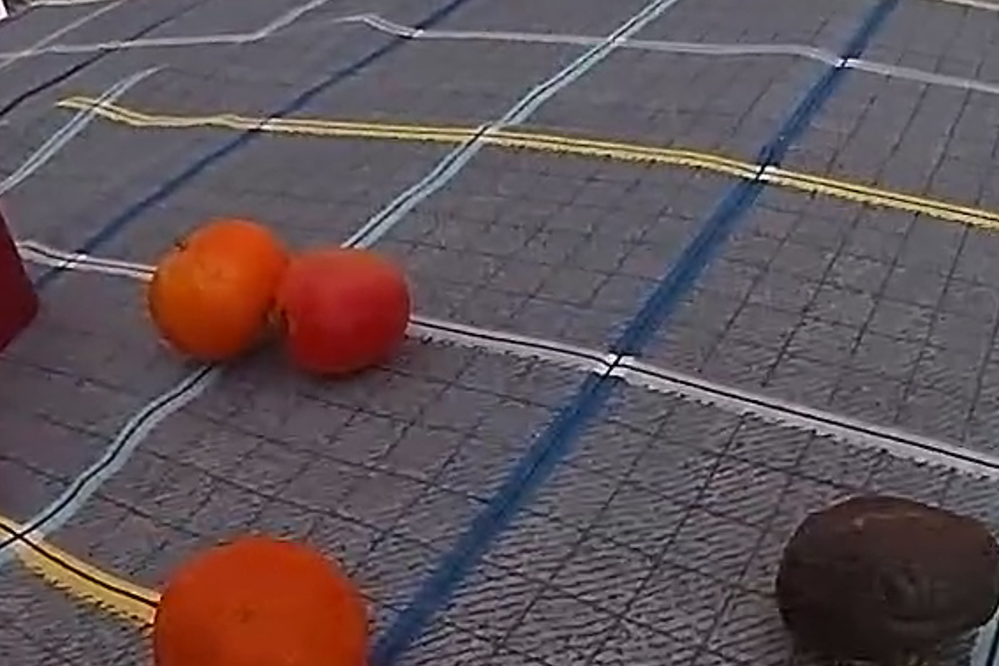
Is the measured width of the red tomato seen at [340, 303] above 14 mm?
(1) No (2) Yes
2
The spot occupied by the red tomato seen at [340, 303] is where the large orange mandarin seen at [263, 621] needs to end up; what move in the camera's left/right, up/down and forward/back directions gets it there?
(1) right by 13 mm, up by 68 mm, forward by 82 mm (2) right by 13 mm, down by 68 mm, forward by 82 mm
1
